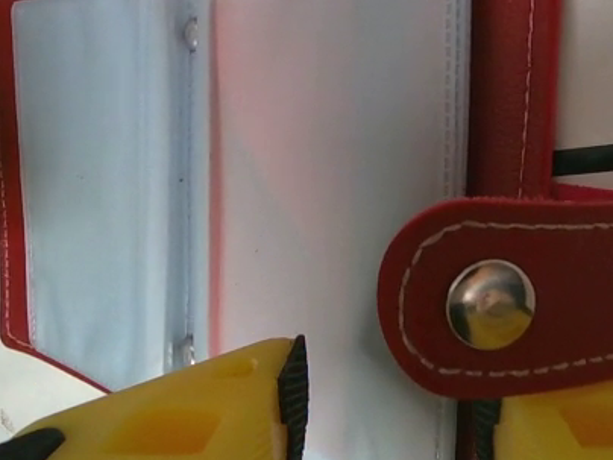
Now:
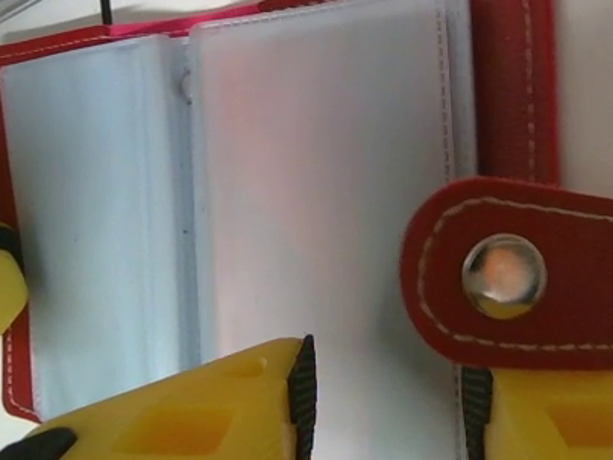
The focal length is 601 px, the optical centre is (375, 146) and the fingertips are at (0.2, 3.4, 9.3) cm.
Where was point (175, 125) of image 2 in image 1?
[176, 72]
